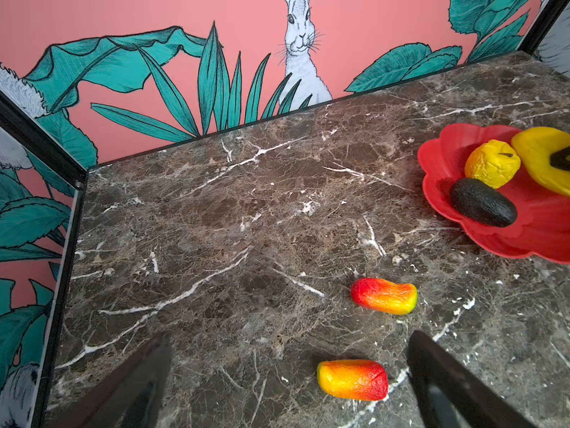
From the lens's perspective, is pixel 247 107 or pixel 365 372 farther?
pixel 247 107

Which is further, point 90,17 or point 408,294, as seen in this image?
point 90,17

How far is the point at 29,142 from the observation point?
44.3cm

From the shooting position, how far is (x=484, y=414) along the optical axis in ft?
0.202

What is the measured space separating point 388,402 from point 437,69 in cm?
71.2

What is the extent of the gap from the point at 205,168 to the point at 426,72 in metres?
0.606

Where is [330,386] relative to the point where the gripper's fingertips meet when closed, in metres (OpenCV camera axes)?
(0.049, 0.129, 0.175)

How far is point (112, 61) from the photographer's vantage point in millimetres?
419

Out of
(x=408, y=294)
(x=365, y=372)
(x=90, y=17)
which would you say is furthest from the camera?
(x=90, y=17)

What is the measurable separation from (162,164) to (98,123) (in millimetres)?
135

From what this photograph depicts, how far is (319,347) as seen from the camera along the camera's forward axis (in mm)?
317

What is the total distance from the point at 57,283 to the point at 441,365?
1.798 ft

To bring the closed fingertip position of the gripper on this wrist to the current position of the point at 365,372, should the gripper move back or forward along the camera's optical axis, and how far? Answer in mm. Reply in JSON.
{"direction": "forward", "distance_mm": 177}

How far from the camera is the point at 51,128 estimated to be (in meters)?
0.467

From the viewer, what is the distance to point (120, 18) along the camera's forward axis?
0.382 meters

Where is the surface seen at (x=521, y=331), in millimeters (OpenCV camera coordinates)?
(304, 141, 305)

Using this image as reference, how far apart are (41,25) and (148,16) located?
0.500 feet

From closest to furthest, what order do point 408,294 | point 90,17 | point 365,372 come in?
point 365,372 < point 408,294 < point 90,17

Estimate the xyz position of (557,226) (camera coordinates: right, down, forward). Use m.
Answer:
(0.398, 0.017, 0.342)

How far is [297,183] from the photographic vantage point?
18.25 inches

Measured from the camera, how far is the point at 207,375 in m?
0.313

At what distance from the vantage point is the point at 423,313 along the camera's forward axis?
32.5 cm

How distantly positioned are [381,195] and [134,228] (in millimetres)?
452

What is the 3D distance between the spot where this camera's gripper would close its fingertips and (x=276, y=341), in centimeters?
25.6

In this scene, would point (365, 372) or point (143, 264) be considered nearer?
point (365, 372)

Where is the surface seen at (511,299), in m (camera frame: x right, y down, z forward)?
(0.310, 0.109, 0.325)

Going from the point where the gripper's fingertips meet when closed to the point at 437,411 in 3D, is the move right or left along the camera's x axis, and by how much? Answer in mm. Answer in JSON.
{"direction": "right", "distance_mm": 50}
